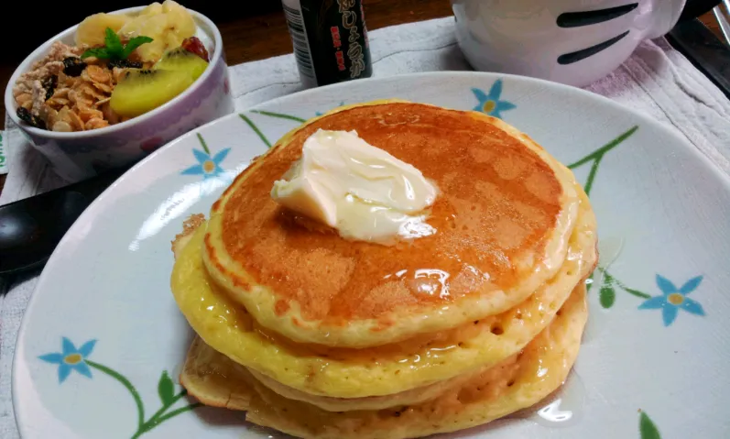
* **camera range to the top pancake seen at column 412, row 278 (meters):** 0.196
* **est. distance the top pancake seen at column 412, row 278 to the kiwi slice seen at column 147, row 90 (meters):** 0.178
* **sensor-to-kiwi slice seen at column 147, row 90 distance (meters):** 0.318
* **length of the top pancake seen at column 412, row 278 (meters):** 0.105
